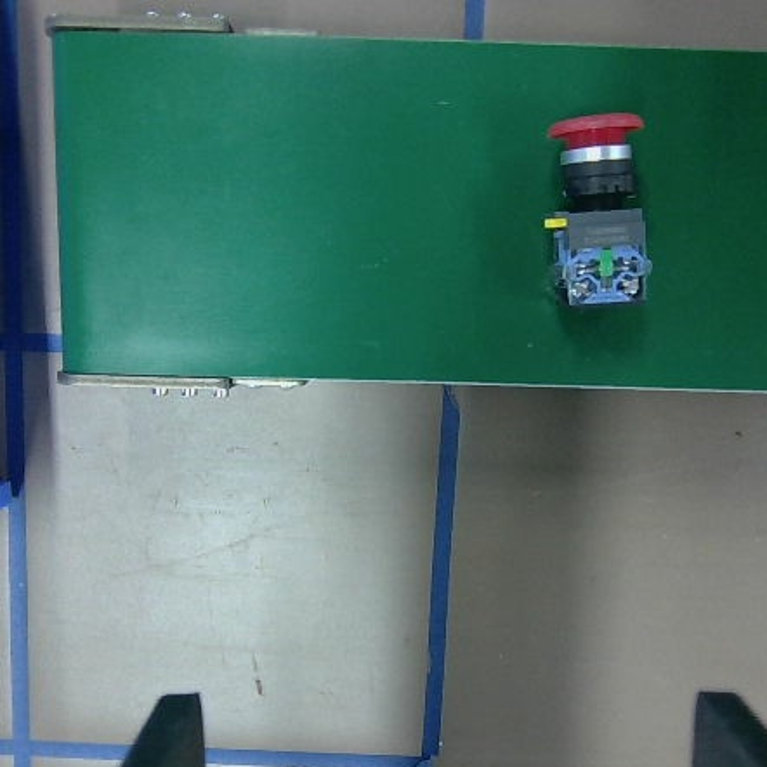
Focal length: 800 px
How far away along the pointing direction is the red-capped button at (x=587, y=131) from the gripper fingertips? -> 20.3 centimeters
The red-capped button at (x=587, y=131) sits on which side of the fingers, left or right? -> right
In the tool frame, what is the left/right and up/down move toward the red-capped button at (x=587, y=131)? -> right 6.9 centimeters and up 15.9 centimeters
